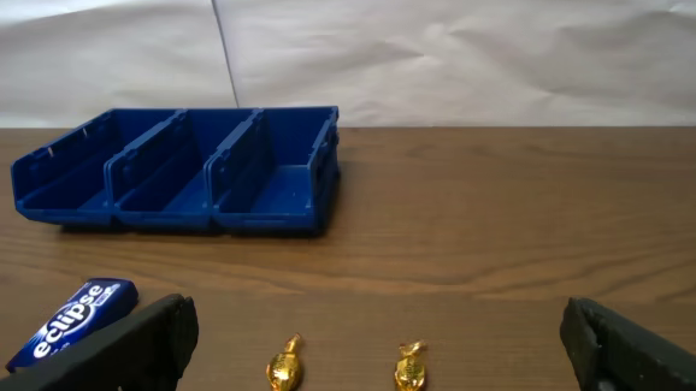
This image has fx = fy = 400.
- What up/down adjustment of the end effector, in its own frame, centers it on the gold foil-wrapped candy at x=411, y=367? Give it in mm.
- For the arm to point straight at the gold foil-wrapped candy at x=411, y=367, its up/down shift in the gripper frame is 162 millimetres down.
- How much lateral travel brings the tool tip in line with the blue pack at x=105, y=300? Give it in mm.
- 214 millimetres left.
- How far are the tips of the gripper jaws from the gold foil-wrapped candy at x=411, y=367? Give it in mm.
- Around 190 millimetres to the gold foil-wrapped candy at x=411, y=367.
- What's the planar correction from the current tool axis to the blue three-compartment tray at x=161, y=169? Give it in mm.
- The alignment correction needed for the blue three-compartment tray at x=161, y=169 in the end effector's frame is 251 millimetres left and 123 millimetres down.
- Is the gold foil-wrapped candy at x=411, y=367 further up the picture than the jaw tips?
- Nope.
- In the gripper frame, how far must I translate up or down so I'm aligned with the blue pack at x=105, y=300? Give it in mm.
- Moving 149 millimetres down aligns it.
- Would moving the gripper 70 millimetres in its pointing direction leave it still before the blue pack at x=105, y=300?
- Yep.
